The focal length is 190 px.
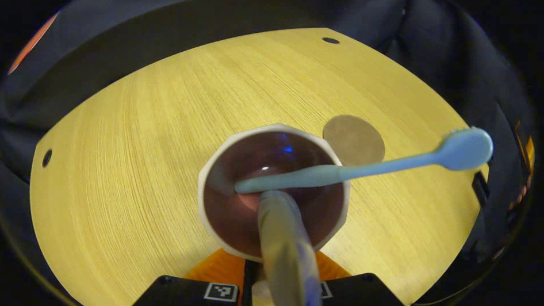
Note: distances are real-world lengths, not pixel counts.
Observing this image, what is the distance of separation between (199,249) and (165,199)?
0.080 m

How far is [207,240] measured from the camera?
0.557 feet

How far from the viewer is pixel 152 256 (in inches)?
6.00

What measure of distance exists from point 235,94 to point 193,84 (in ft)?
0.315

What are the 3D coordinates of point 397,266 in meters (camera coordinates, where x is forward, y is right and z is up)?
(0.149, 0.163, -0.161)

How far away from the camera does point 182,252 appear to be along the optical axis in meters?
0.160

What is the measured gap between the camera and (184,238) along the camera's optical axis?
170 mm

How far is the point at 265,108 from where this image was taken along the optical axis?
0.888ft

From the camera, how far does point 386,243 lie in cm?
16.8

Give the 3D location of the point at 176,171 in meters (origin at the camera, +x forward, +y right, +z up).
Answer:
(0.212, -0.123, -0.025)

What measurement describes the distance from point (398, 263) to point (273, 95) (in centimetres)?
33.9

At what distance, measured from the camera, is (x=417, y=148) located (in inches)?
9.69

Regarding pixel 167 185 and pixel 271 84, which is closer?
pixel 167 185

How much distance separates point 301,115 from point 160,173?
0.218 meters

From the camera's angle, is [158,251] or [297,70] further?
[297,70]

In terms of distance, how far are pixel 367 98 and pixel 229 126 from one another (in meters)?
0.251

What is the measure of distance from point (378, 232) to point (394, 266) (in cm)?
6.5

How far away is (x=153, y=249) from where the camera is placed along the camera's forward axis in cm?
15.7

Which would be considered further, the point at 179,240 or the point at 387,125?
the point at 387,125

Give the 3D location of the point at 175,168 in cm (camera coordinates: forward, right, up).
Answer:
(21.3, -12.5, -2.2)

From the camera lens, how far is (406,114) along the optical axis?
0.285m
